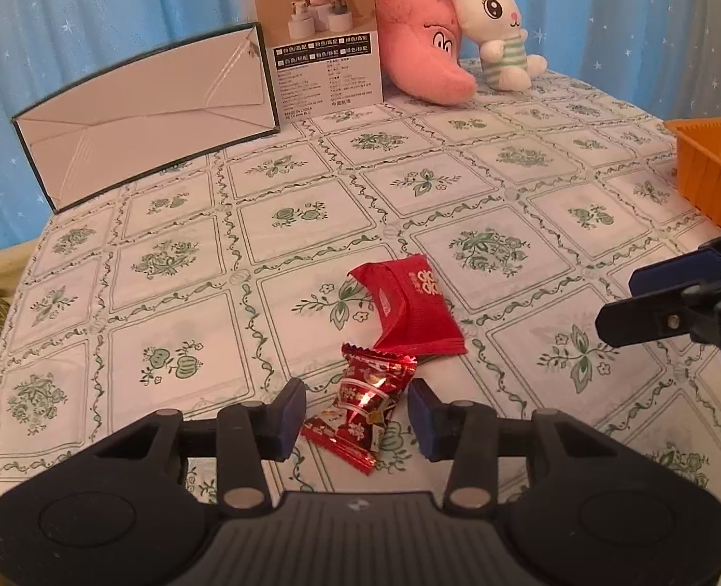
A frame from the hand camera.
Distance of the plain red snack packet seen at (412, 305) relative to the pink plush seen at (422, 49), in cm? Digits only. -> 36.2
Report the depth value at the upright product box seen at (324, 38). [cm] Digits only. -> 35.3
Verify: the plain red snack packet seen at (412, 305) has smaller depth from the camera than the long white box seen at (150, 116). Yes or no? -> Yes
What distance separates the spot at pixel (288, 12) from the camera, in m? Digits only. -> 0.319
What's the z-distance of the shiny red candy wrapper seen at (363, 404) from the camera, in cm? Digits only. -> 15.1
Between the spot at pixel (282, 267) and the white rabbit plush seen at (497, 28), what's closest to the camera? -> spot at pixel (282, 267)
